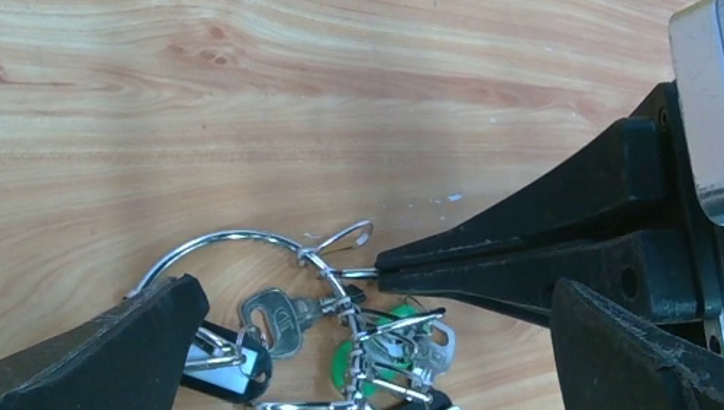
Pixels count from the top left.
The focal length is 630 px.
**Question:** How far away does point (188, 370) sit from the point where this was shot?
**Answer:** Around 19.9 centimetres.

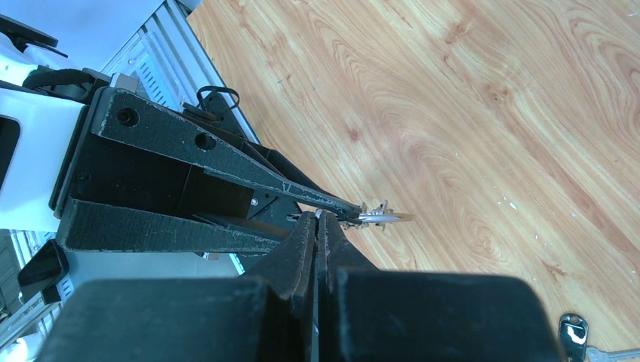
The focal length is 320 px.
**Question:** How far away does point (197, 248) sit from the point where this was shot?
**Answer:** Around 14.8 centimetres.

